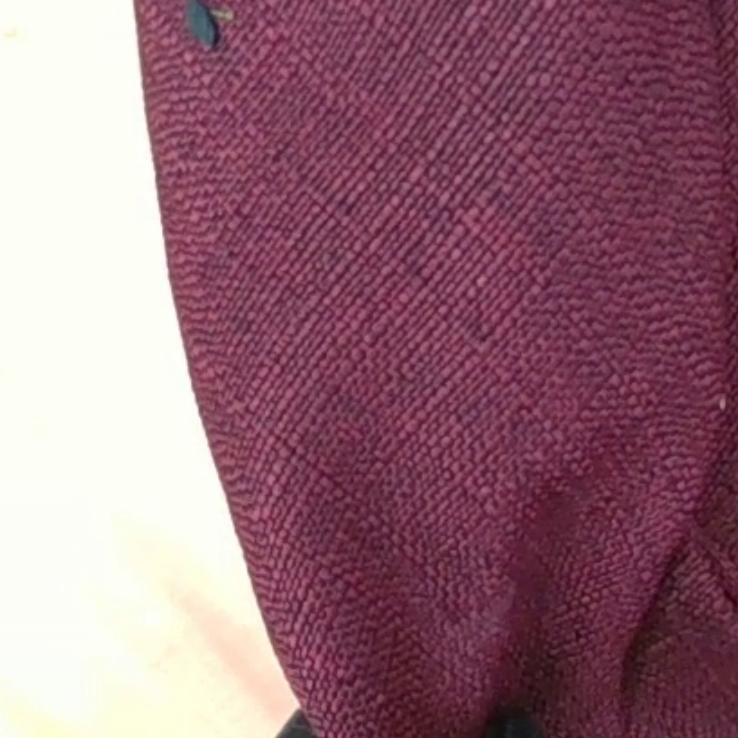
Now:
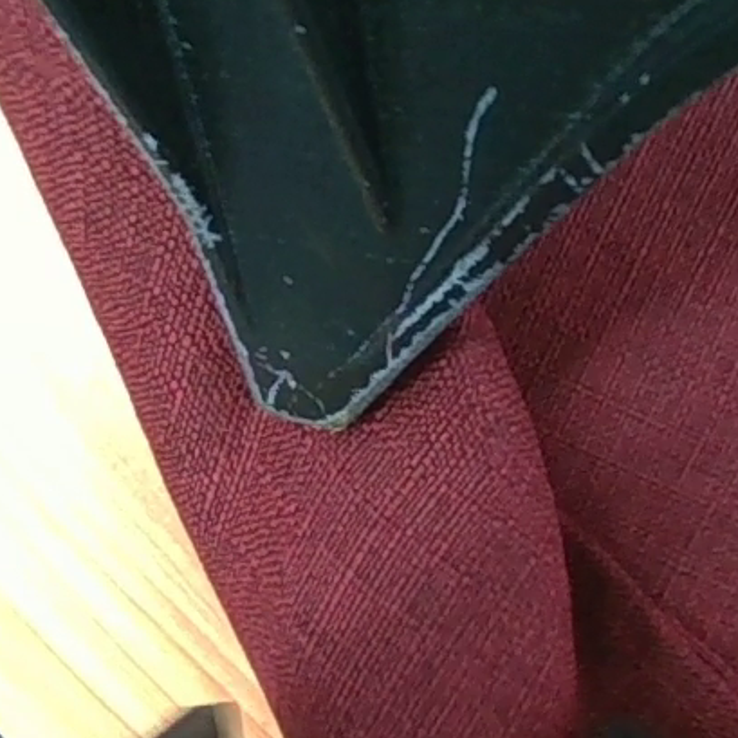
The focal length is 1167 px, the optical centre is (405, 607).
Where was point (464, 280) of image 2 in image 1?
moved
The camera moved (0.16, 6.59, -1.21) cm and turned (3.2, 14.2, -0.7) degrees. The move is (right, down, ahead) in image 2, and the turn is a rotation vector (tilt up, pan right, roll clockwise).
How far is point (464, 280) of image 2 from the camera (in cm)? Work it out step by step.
Same point in image 1: it moved, so can't triangulate
Depth: about 11.2 cm
